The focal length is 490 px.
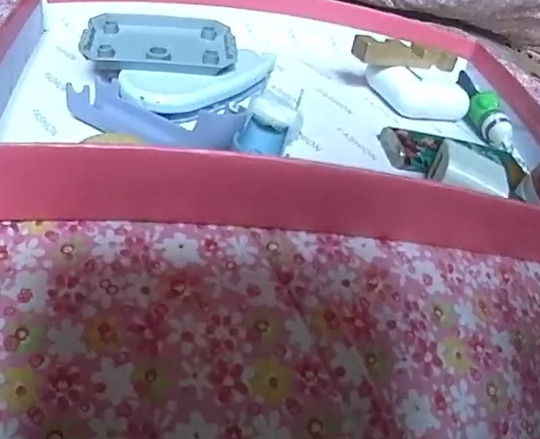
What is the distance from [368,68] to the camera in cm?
26.3

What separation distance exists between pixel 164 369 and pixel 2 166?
0.077 metres

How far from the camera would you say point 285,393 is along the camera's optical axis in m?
0.124

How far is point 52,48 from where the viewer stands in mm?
239

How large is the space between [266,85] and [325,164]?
0.104 m

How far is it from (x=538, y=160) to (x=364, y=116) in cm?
10.9

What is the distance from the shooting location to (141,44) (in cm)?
20.8

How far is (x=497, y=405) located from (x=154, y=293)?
0.115 metres

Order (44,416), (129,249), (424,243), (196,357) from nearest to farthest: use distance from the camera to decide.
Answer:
(44,416) < (196,357) < (129,249) < (424,243)

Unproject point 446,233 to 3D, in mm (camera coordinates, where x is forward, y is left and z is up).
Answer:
(176, -67, -2)

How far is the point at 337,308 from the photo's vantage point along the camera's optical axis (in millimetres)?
149

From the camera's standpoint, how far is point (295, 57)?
0.276 metres

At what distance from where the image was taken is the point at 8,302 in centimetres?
12.3

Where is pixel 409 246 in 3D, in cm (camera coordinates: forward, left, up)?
(17.9, -5.3, -0.8)

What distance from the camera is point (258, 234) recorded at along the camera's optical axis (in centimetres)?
16.3

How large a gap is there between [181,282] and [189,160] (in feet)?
0.119

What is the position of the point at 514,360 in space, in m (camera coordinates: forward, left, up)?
(0.155, -0.090, -0.043)

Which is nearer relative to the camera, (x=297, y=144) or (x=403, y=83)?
(x=297, y=144)

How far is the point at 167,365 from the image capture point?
12.1 centimetres

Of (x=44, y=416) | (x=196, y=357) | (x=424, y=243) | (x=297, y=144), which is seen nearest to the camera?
(x=44, y=416)

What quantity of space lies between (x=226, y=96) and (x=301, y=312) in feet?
0.344

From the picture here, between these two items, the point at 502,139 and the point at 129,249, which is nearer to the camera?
the point at 129,249

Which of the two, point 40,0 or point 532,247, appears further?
point 40,0
